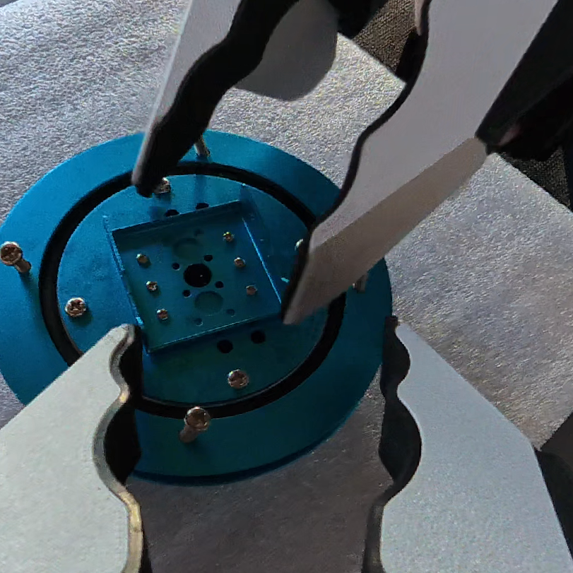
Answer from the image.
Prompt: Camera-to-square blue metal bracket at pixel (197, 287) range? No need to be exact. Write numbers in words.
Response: one hundred sixty-nine millimetres

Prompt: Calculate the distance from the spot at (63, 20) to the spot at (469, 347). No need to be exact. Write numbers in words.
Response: two hundred twenty millimetres

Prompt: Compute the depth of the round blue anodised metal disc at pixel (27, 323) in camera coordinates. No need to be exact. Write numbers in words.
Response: one hundred fifty-six millimetres

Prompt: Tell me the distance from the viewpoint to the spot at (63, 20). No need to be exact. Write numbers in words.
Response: two hundred sixty-six millimetres

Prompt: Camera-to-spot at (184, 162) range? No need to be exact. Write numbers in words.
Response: one hundred ninety-six millimetres

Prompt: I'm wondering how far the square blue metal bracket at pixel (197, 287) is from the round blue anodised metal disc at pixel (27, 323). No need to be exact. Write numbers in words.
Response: forty-nine millimetres

